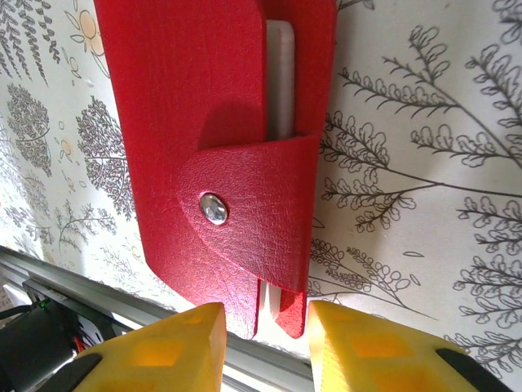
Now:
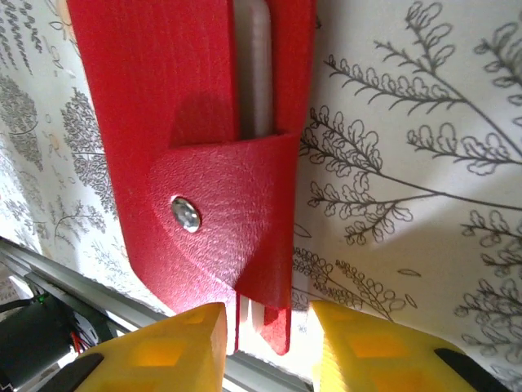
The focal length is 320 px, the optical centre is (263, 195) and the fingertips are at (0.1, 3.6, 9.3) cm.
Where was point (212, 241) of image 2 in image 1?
[238, 232]
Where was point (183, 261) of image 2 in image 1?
[206, 254]
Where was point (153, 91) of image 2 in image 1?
[185, 98]
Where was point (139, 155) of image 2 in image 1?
[166, 156]
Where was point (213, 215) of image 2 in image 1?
[240, 208]
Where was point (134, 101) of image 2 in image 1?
[165, 109]
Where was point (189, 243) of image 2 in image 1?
[215, 236]
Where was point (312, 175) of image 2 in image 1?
[326, 172]
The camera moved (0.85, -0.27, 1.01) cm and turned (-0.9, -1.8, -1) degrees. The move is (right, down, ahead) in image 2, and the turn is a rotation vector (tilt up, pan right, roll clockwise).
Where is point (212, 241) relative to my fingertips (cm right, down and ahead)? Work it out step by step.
In image 1: (238, 232)
Lens distortion: small
With the camera's turn undone = (238, 232) rotated by (0.9, 1.8, 1) degrees = (248, 226)
Parallax in x = 248 - 212 = 36 px
Pixels from centre = 248 - 263 = -15 px
Depth = (focal length * move right - pixels from centre * move ahead) / parallax = (320 * 0.85 - (-15) * 1.01) / 36 = (272 - (-15.15)) / 36 = 287.15 / 36 = 8.0 cm
Right of the camera = (x - centre x) * depth / focal length = (212 - 263) * 8.0 / 320 = -1.3 cm
Down from the camera = (y - centre y) * depth / focal length = (241 - 195) * 8.0 / 320 = 1.1 cm
From the fingertips = (right, down, depth) - fingertips = (-1.3, 1.1, 8.0) - (0.1, 3.6, 9.3) = (-1.4, -2.5, -1.3) cm
Between the fingers? no
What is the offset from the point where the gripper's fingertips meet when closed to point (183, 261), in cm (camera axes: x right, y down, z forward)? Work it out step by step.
In image 1: (206, 254)
Lens distortion: small
With the camera's turn undone = (206, 254) rotated by (0.9, 1.8, 1) degrees = (215, 248)
Parallax in x = 215 - 183 = 32 px
Pixels from centre = 215 - 263 = -48 px
Depth = (focal length * move right - pixels from centre * move ahead) / parallax = (320 * 0.85 - (-48) * 1.01) / 32 = (272 - (-48.48)) / 32 = 320.48 / 32 = 10.0 cm
Right of the camera = (x - centre x) * depth / focal length = (183 - 263) * 10.0 / 320 = -2.5 cm
Down from the camera = (y - centre y) * depth / focal length = (261 - 195) * 10.0 / 320 = 2.1 cm
From the fingertips = (right, down, depth) - fingertips = (-2.5, 2.1, 10.0) - (0.1, 3.6, 9.3) = (-2.6, -1.5, 0.7) cm
Between the fingers? maybe
